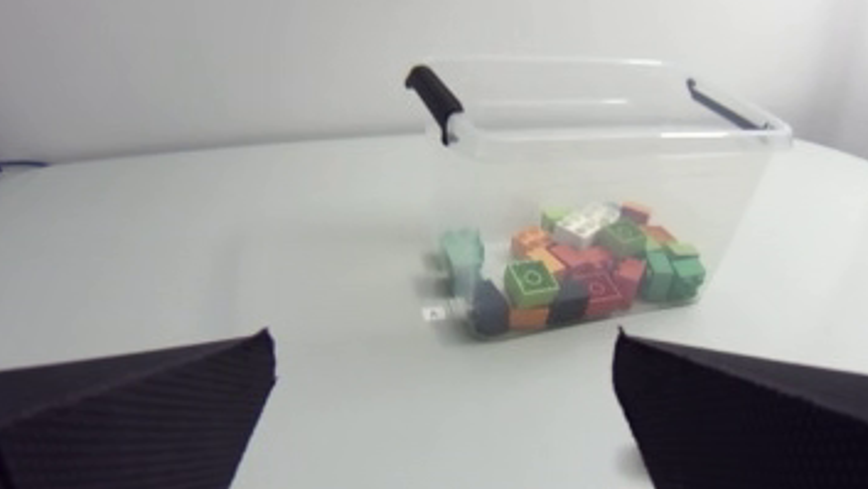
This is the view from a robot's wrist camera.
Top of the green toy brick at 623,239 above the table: 0.096 m.
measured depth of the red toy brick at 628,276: 0.425 m.
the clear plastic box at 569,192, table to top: 0.180 m.
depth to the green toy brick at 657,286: 0.443 m.
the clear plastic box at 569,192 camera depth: 0.360 m.
